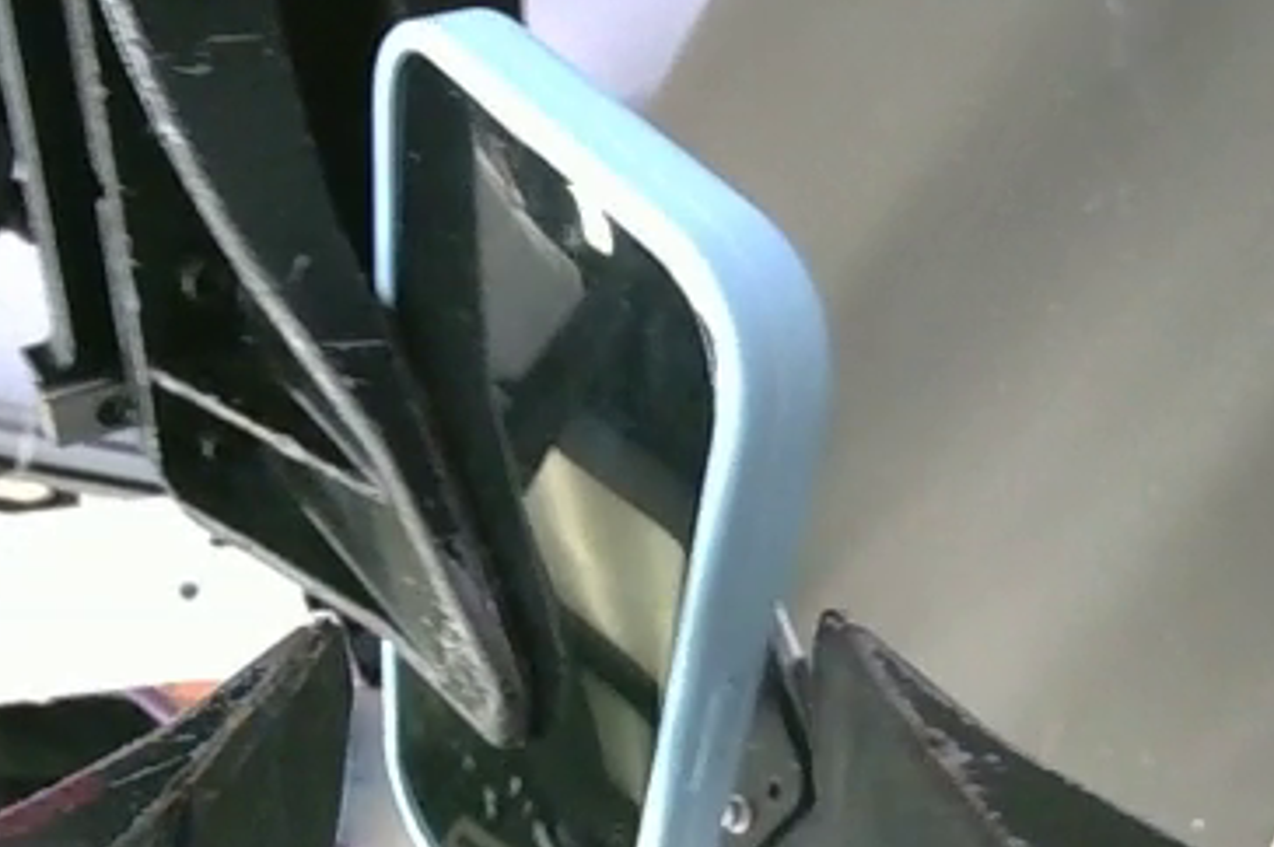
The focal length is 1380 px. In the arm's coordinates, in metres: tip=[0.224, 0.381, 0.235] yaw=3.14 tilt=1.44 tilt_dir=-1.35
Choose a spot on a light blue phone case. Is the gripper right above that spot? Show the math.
Light blue phone case: pixel (750, 295)
Where the gripper would land: (636, 662)
Offset right in the image ≈ 0.045 m
Offset up in the image ≈ 0.018 m
Image right, in the arm's axes = (cos(yaw), sin(yaw)) = (cos(3.14), sin(3.14)) = (-1.000, 0.002)
Image up, in the arm's axes = (-sin(yaw), cos(yaw)) = (-0.002, -1.000)
Move = offset right * image right + offset up * image up = 0.045 * (-1.000, 0.002) + 0.018 * (-0.002, -1.000) = (-0.045, -0.018) m
New position = tip + move = (0.224, 0.381) + (-0.045, -0.018) = (0.179, 0.363) m
Length of the move = sqrt((-0.045)^2 + (-0.018)^2) = 0.048 m
Lined up (within 0.02 m)? 0.048 >= 0.02, so no
